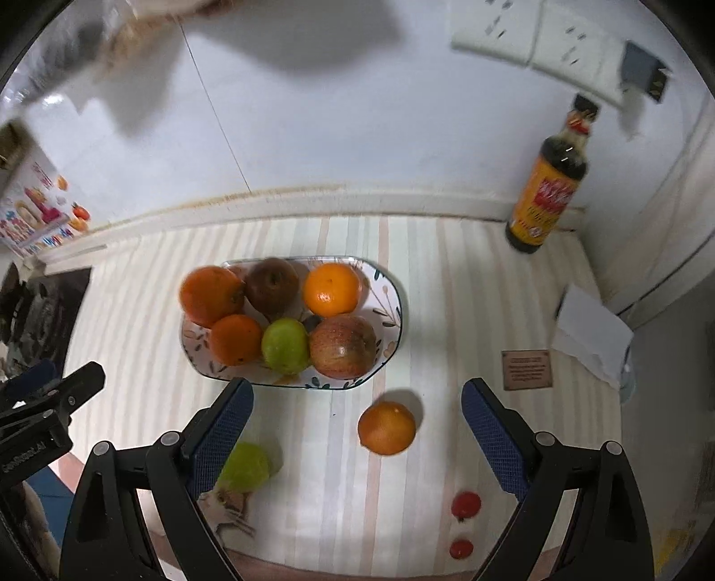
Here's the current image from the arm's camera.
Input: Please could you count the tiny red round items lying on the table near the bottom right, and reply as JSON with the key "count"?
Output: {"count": 2}
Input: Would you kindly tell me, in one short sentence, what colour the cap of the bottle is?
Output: The bottle's cap is black.
Input: What's the range from the camera to the patterned oval plate at <389, 308>? Round it.
Output: 30 centimetres
Input: Measure how far the white paper at <591, 331> and the small brown card at <527, 370> are from each other. Round it.
Output: 11 centimetres
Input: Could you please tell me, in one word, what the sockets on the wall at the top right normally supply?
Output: Electricity
